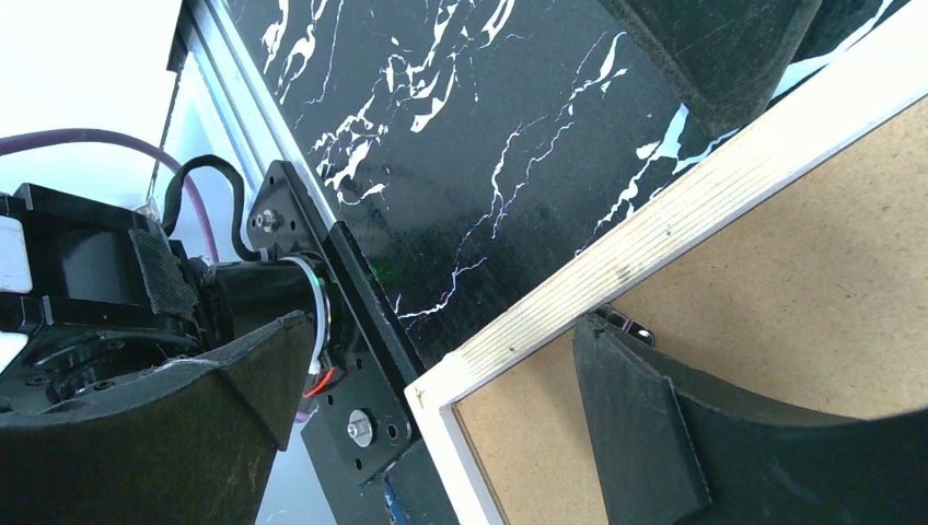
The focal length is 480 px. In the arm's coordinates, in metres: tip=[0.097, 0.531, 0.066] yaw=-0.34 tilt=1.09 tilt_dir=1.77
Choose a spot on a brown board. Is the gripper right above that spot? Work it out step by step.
Brown board: at (784, 308)
Where the gripper would land: (492, 316)
Gap right in the image ≈ 0.086 m
Gap up in the image ≈ 0.007 m
Image right, in the arm's axes = (cos(yaw), sin(yaw)) = (cos(-0.34), sin(-0.34)) = (0.943, -0.333)
Image up, in the arm's axes = (-sin(yaw), cos(yaw)) = (0.333, 0.943)
Move = gap right × image right + gap up × image up = 0.086 × (0.943, -0.333) + 0.007 × (0.333, 0.943) = (0.083, -0.022) m
New position = tip + move = (0.097, 0.531) + (0.083, -0.022) = (0.180, 0.509) m
Distance to move = √(0.083² + (-0.022)²) = 0.086 m
Lined up (within 0.02 m)? 0.086 ≥ 0.02, so no
